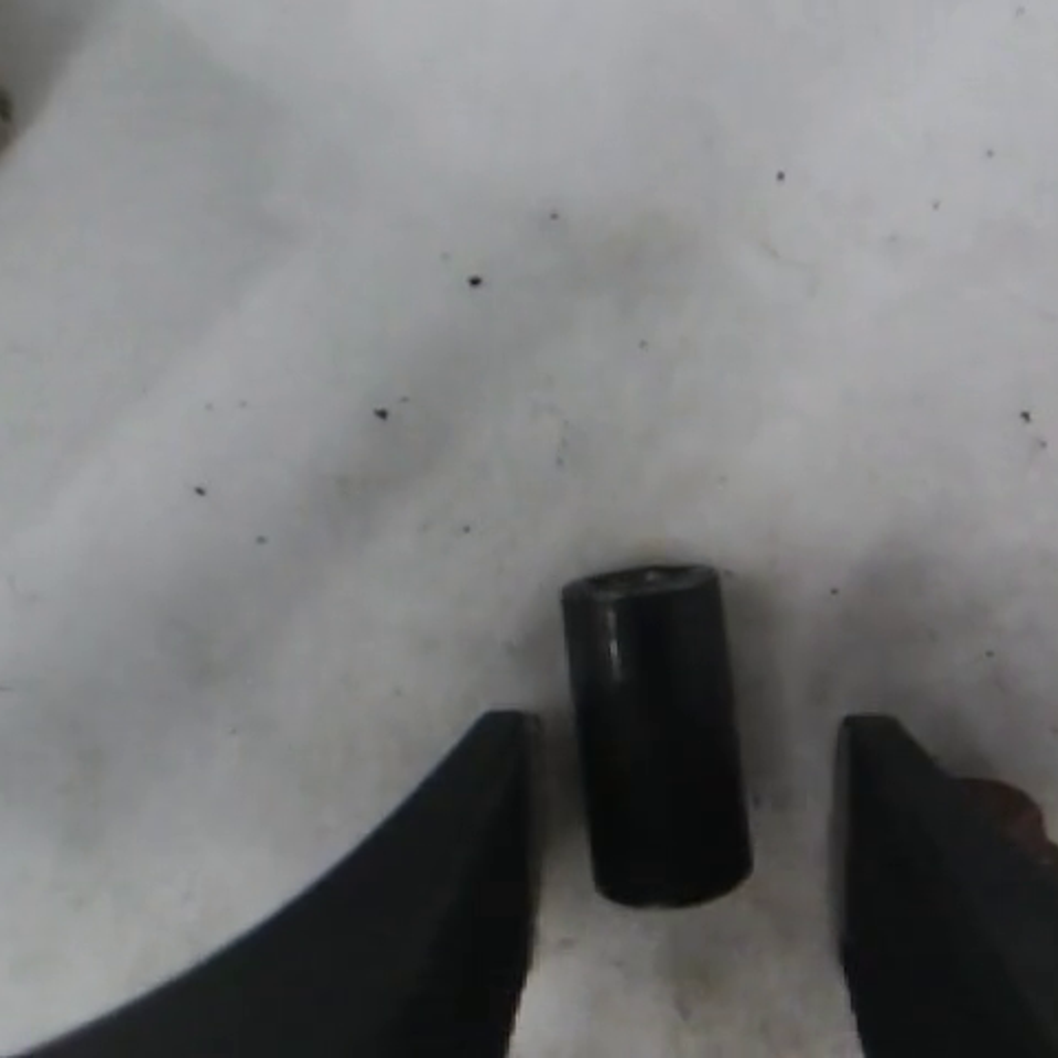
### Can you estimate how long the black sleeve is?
3.8 centimetres

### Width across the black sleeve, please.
1.8 centimetres

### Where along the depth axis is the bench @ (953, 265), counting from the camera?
13.7 centimetres

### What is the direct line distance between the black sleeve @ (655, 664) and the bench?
6.3 centimetres

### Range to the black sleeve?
12.0 centimetres

